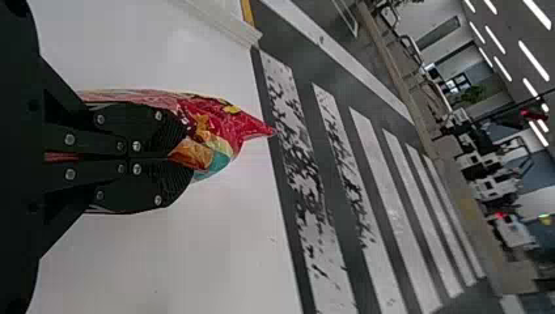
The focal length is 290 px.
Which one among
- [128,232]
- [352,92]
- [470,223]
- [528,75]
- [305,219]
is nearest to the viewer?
[128,232]

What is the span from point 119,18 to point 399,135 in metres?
4.765

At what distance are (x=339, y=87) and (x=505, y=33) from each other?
7.044 metres

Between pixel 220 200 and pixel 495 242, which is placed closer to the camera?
pixel 220 200

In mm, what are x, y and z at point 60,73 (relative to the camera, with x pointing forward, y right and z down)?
(310, -243, -90)

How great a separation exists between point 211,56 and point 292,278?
16.14 inches

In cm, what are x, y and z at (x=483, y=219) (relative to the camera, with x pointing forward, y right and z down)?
(628.2, 449.4, 141.5)

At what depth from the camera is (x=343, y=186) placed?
2369 mm

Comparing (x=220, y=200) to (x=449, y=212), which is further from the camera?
(x=449, y=212)

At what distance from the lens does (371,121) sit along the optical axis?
3810 mm

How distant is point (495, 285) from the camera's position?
4827mm

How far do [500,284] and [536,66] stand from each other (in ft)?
17.366

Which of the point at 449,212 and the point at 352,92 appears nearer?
the point at 352,92

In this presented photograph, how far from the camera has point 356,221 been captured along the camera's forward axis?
7.442 ft

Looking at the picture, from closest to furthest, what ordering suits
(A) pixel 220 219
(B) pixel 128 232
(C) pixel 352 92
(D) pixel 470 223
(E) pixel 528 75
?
(B) pixel 128 232, (A) pixel 220 219, (C) pixel 352 92, (D) pixel 470 223, (E) pixel 528 75

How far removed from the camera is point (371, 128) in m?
3.652

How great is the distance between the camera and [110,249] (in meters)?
0.272

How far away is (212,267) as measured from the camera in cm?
34.2

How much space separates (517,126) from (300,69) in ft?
15.675

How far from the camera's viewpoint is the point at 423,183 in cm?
442.5

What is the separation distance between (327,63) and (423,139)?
11.240ft

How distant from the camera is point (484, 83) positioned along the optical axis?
1201.7cm

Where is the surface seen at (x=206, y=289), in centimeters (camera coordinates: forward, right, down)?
(32.4, -8.7, 15.4)
